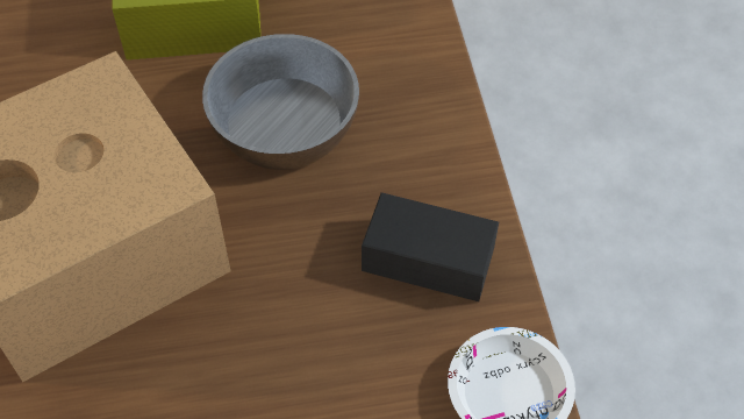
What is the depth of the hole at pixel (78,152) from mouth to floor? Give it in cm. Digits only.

0.4

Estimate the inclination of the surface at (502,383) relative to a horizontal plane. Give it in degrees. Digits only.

0

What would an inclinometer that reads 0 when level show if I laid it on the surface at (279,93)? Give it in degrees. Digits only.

0

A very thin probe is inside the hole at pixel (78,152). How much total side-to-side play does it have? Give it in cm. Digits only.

2.4

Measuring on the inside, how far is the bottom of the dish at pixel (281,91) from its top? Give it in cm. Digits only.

2.6

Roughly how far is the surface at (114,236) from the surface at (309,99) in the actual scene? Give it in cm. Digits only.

17.4

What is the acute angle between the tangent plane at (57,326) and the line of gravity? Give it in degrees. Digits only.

0

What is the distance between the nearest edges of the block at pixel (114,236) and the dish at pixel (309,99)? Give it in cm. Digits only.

3.0

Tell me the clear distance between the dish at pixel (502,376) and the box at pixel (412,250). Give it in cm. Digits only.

2.2

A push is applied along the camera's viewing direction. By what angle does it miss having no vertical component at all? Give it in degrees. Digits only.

56

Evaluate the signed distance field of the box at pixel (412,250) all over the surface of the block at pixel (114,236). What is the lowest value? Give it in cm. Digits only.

6.9

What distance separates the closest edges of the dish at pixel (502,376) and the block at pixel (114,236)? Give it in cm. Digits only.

12.6

